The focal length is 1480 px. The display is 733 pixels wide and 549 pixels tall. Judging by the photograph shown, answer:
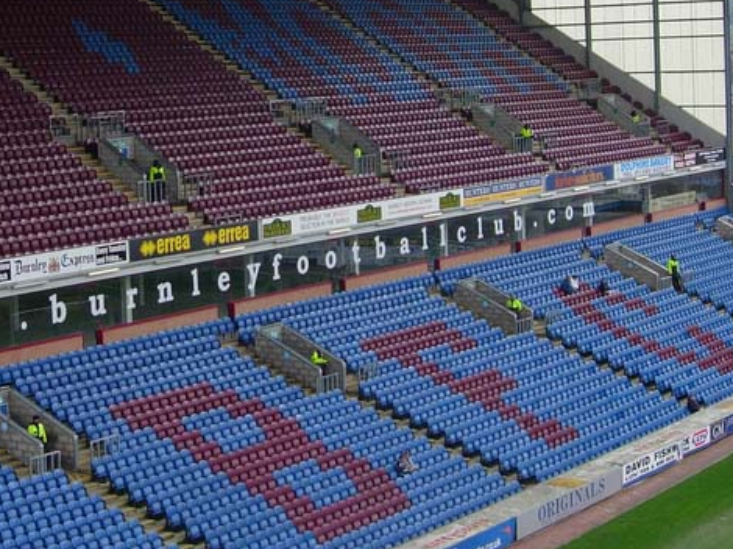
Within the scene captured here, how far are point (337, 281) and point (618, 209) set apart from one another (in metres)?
15.7

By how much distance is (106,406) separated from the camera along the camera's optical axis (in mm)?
29036

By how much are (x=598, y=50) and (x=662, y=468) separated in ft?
80.5

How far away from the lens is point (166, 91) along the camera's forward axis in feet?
130

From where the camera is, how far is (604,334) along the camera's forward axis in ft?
139

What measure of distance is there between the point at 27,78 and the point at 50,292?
8664 mm

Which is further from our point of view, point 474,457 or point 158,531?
point 474,457

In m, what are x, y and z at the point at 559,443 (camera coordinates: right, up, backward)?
(4.43, -3.92, -35.44)

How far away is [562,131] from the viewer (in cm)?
5027

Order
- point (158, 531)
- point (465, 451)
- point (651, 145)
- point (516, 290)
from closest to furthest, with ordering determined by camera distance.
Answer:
point (158, 531), point (465, 451), point (516, 290), point (651, 145)

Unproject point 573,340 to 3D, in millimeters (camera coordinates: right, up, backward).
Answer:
(5563, -1779, -41325)

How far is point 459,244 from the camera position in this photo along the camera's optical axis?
42996 mm

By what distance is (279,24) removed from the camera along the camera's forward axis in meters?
47.1

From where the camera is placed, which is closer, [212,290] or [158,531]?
[158,531]

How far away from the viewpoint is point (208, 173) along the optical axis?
119 ft

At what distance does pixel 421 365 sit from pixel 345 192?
5.12 m

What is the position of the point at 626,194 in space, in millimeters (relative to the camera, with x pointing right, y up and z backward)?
(8675, 2731, -51128)

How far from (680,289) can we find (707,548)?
19012mm

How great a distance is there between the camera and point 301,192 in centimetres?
3747

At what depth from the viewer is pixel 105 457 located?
27793 millimetres

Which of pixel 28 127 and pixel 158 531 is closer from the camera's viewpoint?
pixel 158 531

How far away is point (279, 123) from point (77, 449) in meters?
16.0

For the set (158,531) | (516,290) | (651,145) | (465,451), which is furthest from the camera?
(651,145)
